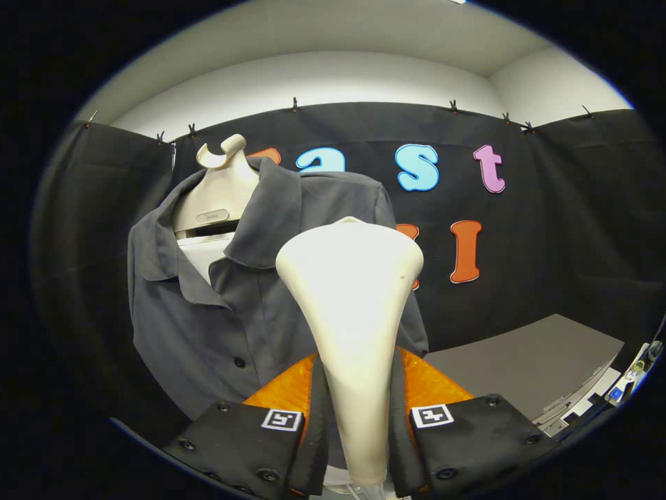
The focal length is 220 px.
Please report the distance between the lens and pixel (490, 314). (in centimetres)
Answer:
95.0 cm
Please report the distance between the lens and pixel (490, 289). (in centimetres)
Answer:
93.5 cm
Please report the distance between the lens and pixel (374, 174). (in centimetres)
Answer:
87.4 cm
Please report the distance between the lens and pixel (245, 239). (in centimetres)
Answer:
21.0 cm
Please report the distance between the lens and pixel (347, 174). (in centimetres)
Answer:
27.0 cm
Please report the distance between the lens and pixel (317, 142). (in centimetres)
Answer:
84.4 cm
